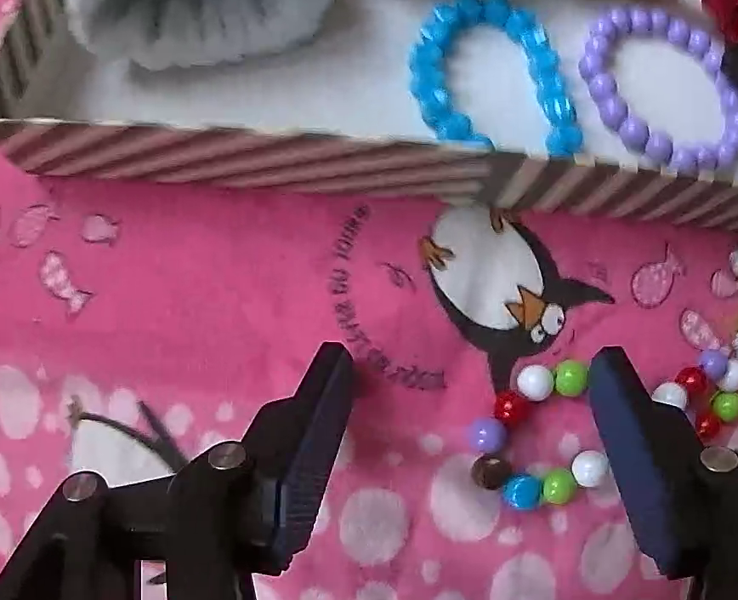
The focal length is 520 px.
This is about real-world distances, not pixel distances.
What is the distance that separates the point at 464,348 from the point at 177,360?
0.251 feet

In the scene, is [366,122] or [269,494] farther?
[366,122]

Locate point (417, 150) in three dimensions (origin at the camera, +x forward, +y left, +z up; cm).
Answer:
(10.7, -1.0, 3.2)

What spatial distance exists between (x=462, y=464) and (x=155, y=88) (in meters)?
0.143

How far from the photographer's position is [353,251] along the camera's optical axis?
0.459ft

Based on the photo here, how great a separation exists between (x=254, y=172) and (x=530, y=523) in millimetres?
114

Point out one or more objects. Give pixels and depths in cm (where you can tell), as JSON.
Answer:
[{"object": "pink penguin blanket", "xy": [135, 322], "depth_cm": 13.6}, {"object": "multicolour bead bracelet", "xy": [536, 442]}]

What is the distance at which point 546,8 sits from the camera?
153 mm

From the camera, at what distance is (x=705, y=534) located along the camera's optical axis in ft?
0.196

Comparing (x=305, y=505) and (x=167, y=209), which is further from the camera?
(x=167, y=209)

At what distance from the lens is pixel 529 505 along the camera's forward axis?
121 mm

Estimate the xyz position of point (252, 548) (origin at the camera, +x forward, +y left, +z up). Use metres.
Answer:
(0.072, 0.019, -0.037)

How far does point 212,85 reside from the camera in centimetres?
14.8

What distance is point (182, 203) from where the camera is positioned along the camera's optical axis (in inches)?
5.64

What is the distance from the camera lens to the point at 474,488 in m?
0.127

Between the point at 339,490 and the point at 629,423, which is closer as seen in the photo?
the point at 629,423

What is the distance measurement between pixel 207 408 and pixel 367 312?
50 mm

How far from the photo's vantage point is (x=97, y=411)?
13.1 cm
